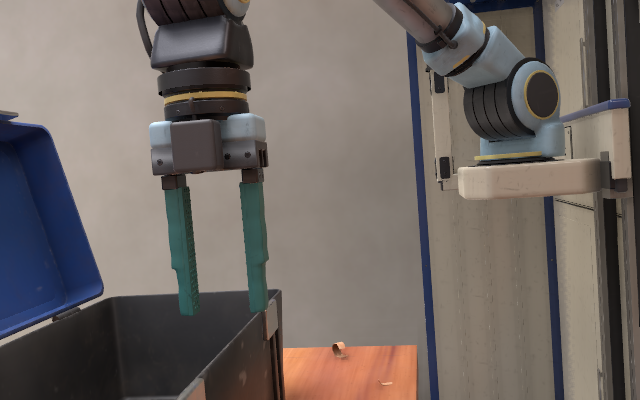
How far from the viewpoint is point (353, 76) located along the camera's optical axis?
6.639 ft

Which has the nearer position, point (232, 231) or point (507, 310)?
point (507, 310)

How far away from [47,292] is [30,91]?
5.995ft

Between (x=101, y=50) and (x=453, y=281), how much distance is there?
1538 millimetres

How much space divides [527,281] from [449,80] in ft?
1.745

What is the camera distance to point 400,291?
204.0 cm

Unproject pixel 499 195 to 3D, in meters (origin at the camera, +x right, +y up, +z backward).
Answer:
(0.263, 0.007, -0.860)

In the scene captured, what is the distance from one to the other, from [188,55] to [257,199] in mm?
115

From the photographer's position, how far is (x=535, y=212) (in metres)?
1.435

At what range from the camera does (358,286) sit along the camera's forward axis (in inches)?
81.23

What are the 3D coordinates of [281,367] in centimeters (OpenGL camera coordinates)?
(-4.0, -17.4, -61.0)

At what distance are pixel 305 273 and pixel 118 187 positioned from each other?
77.2 centimetres

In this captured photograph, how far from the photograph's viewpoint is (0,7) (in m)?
2.229

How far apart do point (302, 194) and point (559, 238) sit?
94.2cm

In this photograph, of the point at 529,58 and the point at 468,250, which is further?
the point at 468,250

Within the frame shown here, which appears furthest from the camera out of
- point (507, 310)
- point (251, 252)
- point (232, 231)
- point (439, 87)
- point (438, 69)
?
point (232, 231)

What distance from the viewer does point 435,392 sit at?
149.8 centimetres

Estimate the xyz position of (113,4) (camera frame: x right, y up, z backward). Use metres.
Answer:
(-0.757, 0.717, -2.153)

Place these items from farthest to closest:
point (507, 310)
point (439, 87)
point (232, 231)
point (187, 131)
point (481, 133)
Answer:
point (232, 231) → point (507, 310) → point (439, 87) → point (481, 133) → point (187, 131)

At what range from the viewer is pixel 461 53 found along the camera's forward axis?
2.733 feet

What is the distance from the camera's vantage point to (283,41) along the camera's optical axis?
2057 mm

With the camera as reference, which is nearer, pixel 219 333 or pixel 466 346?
pixel 219 333

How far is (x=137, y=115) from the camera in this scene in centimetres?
216.3
